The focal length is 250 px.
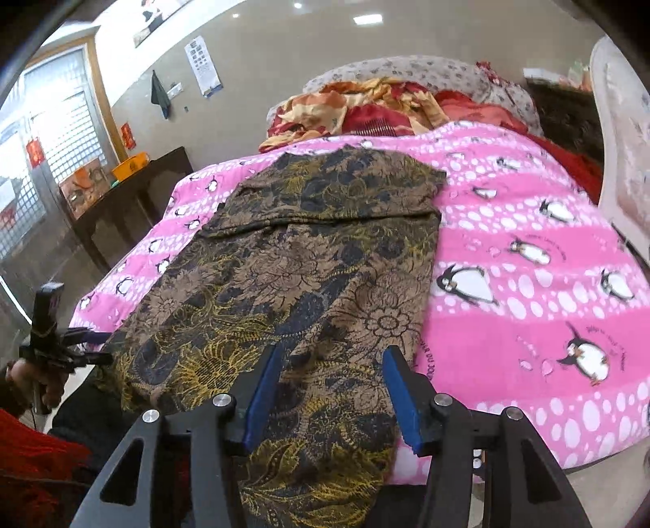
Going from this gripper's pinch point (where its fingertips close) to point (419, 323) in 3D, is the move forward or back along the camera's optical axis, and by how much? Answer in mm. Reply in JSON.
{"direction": "forward", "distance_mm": 43}

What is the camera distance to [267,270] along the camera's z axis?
278 millimetres

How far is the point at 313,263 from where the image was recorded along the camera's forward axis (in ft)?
0.894

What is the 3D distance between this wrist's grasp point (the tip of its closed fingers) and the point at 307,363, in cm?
4.6

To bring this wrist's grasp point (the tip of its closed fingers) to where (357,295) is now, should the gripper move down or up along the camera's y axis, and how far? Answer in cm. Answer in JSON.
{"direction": "up", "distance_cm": 2.8}

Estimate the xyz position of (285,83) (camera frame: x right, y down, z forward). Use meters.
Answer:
(-0.243, -1.213, 1.128)

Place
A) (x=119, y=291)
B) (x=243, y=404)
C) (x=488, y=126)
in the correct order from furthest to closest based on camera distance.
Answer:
(x=488, y=126) → (x=119, y=291) → (x=243, y=404)

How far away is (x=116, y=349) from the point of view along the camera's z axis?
0.820 feet

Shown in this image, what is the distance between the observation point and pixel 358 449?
0.397ft

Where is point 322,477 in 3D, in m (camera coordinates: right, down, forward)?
(-0.002, 0.118, 0.121)

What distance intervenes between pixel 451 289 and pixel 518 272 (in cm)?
8.3

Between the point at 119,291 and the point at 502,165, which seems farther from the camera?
the point at 119,291

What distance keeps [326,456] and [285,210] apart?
346 mm

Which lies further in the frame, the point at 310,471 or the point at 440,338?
the point at 440,338

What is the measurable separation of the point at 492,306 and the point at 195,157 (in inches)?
83.44

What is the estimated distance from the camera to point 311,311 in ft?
0.700

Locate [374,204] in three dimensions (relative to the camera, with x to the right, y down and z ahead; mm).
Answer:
(66, -111, 325)

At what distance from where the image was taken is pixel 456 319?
0.170 m

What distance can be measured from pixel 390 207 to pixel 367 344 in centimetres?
20.2

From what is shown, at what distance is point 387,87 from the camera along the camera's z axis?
0.765 meters

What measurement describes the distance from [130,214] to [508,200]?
6.683ft

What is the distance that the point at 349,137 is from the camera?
618 millimetres

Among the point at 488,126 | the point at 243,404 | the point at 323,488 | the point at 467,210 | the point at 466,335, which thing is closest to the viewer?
the point at 243,404

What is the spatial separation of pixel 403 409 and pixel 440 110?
1073 mm

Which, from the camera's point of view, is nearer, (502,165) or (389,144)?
(502,165)

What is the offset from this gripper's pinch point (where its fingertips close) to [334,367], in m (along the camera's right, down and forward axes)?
(0.005, 0.020, 0.038)

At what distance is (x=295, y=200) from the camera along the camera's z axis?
40.3cm
